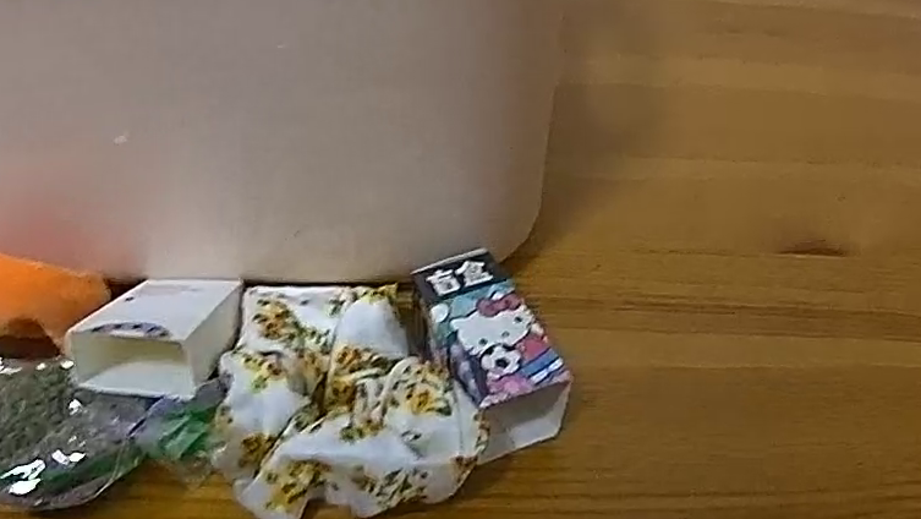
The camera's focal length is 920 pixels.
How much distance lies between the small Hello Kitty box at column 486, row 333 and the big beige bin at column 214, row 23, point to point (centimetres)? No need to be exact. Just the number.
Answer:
10
